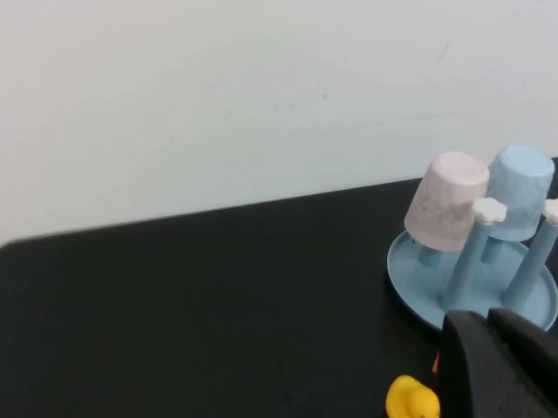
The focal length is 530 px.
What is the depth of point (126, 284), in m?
0.642
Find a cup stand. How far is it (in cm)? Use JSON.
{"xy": [419, 283], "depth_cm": 66.6}
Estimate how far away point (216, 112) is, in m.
0.648
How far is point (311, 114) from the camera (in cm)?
69.3
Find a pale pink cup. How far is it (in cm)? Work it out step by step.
Location: (438, 219)
Edges: (428, 246), (465, 154)
Size in the image = √((465 − 428)² + (246 − 154)²) = 99 px
Actual size ≈ 11.1 cm
Depth = focal length × actual size / size in the image = 530 × 11.1 / 99 = 59.4 cm
